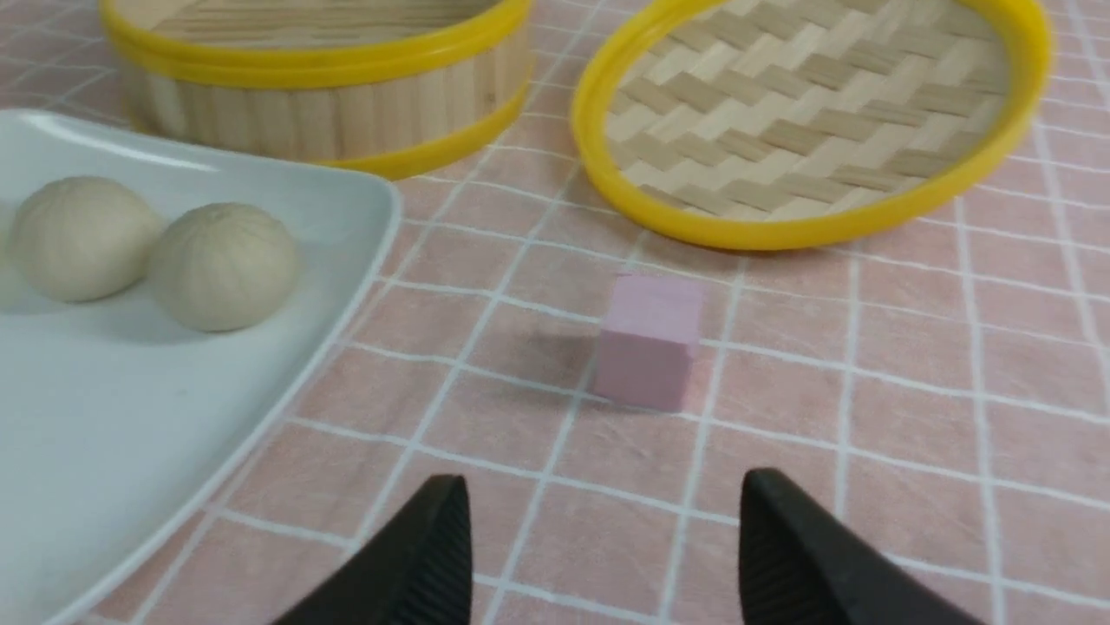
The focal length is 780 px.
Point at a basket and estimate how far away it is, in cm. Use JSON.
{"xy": [321, 95], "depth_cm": 36.0}
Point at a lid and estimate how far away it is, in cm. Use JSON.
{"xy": [807, 230], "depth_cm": 33.8}
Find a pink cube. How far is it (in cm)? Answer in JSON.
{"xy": [650, 338], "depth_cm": 26.9}
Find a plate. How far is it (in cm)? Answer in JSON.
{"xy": [88, 452], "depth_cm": 26.5}
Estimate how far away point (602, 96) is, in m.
0.440
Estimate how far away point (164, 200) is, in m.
0.365
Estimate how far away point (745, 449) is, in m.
0.278
